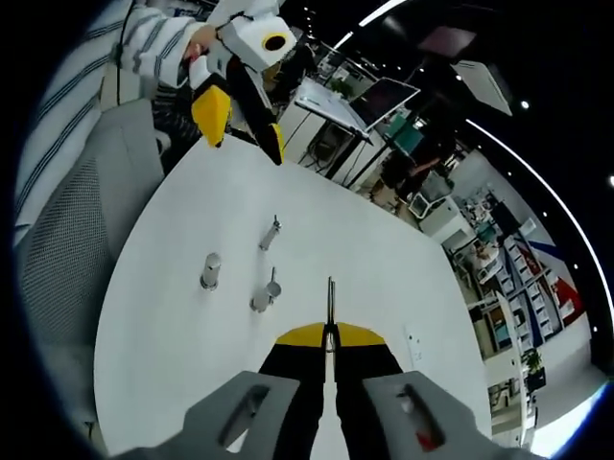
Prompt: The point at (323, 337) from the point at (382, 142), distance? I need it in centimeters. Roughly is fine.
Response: 222 centimeters

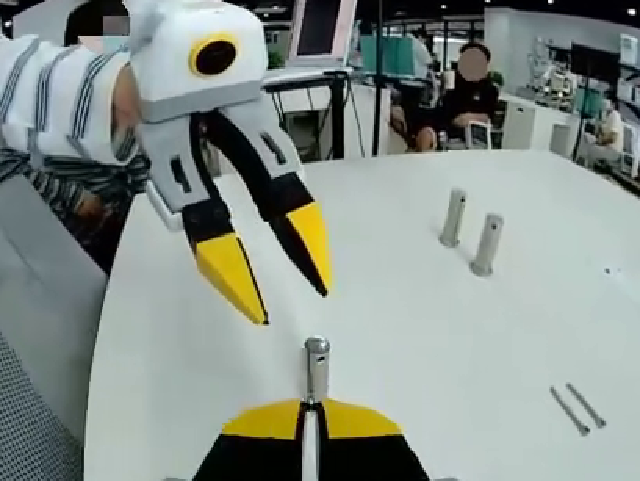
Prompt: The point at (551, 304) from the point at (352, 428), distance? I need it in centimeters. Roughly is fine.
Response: 30 centimeters

